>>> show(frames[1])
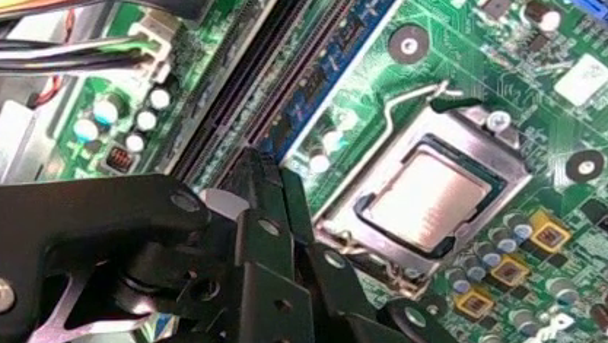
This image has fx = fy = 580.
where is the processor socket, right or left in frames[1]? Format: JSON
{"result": "right"}
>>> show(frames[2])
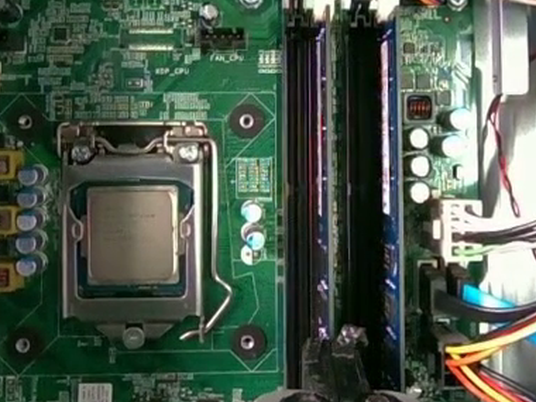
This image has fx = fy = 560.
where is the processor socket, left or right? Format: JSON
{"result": "left"}
